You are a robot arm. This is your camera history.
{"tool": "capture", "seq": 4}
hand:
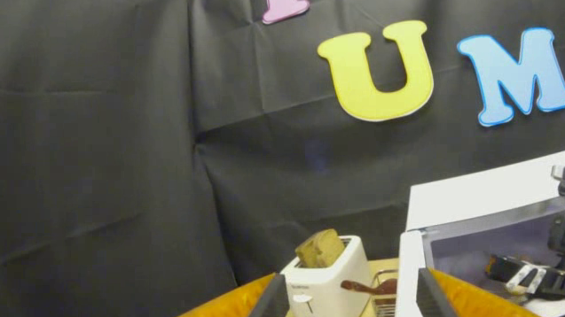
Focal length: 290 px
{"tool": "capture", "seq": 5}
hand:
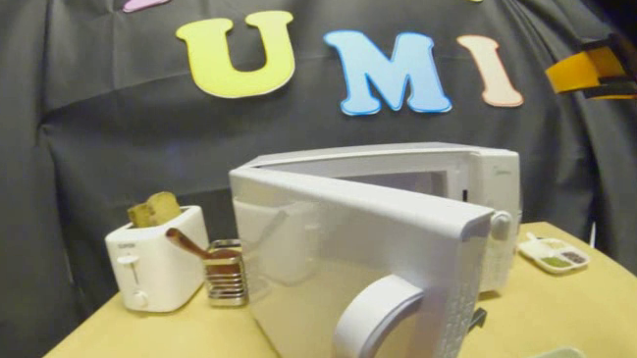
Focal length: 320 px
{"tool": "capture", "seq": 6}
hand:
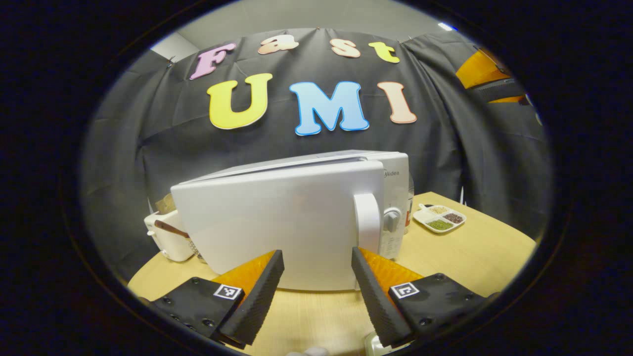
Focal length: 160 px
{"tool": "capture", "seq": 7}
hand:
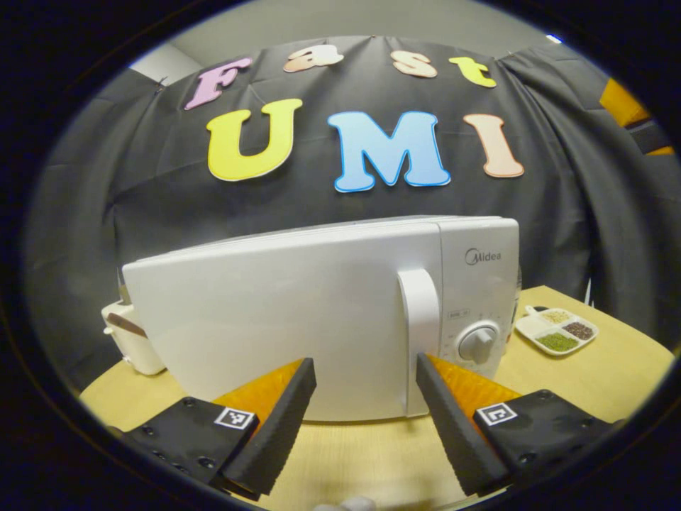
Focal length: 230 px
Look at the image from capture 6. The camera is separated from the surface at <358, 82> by 70.8 cm.
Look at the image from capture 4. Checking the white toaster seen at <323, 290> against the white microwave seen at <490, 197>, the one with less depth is the white microwave.
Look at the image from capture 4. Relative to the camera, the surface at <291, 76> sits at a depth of 89.8 cm.
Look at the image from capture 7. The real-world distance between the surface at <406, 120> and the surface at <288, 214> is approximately 53.5 cm.
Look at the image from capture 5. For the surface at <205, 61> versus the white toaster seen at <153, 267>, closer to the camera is the white toaster seen at <153, 267>.
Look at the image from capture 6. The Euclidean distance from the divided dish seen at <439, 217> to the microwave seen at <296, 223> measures 52.9 cm.
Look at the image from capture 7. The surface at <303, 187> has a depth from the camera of 63.9 cm.
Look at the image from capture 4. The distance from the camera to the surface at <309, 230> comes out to 86.0 cm.
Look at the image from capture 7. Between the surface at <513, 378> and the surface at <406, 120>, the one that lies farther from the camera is the surface at <406, 120>.
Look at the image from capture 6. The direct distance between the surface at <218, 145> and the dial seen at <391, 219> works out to 74.2 cm.
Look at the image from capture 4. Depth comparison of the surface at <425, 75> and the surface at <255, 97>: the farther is the surface at <255, 97>.
